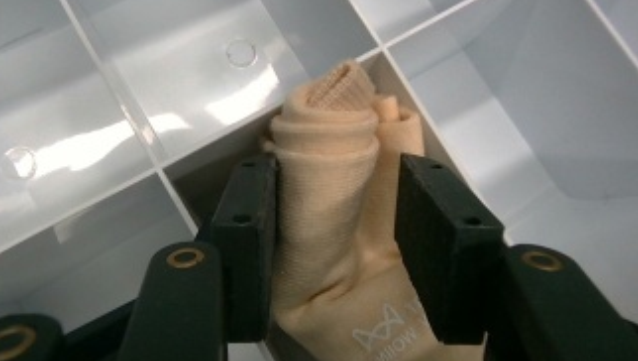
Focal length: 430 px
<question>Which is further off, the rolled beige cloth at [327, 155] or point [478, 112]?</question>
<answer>point [478, 112]</answer>
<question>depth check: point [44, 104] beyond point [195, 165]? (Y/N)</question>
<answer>Y</answer>
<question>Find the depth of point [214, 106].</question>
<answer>15.2 cm</answer>
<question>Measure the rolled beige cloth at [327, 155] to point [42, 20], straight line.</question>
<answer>11.9 cm</answer>
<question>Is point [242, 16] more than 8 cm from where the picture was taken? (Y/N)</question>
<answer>Y</answer>
